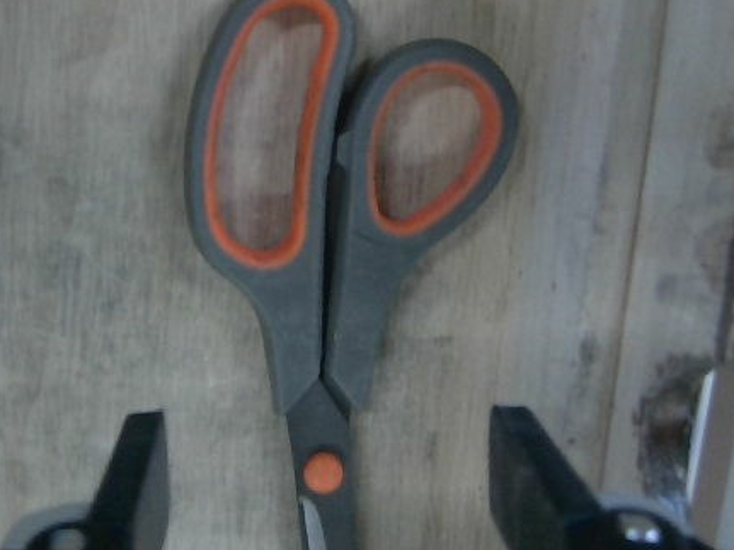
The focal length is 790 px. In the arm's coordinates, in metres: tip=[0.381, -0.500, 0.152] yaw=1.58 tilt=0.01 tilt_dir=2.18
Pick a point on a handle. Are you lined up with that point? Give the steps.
Handle: at (281, 275)
Where the gripper would land: (316, 382)
Gap right in the image ≈ -0.009 m
Gap up in the image ≈ 0.028 m
Image right, in the arm's axes = (cos(yaw), sin(yaw)) = (cos(1.58), sin(1.58)) = (-0.009, 1.000)
Image up, in the arm's axes = (-sin(yaw), cos(yaw)) = (-1.000, -0.009)
Move = gap right * image right + gap up * image up = -0.009 * (-0.009, 1.000) + 0.028 * (-1.000, -0.009) = (-0.028, -0.009) m
Goal = tip + move = (0.381, -0.500) + (-0.028, -0.009) = (0.353, -0.509) m
Distance to move = sqrt((-0.028)^2 + (-0.009)^2) = 0.029 m
Lined up (within 0.02 m)? 0.029 >= 0.02, so no
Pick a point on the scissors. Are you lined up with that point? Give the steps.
Scissors: at (322, 288)
Where the gripper would land: (316, 382)
Gap right in the image ≈ 0.001 m
Gap up in the image ≈ 0.023 m
Image right, in the arm's axes = (cos(yaw), sin(yaw)) = (cos(1.58), sin(1.58)) = (-0.009, 1.000)
Image up, in the arm's axes = (-sin(yaw), cos(yaw)) = (-1.000, -0.009)
Move = gap right * image right + gap up * image up = 0.001 * (-0.009, 1.000) + 0.023 * (-1.000, -0.009) = (-0.023, 0.001) m
Goal = tip + move = (0.381, -0.500) + (-0.023, 0.001) = (0.358, -0.499) m
Distance to move = sqrt((-0.023)^2 + 0.001^2) = 0.023 m
Lined up (within 0.02 m)? 0.023 >= 0.02, so no
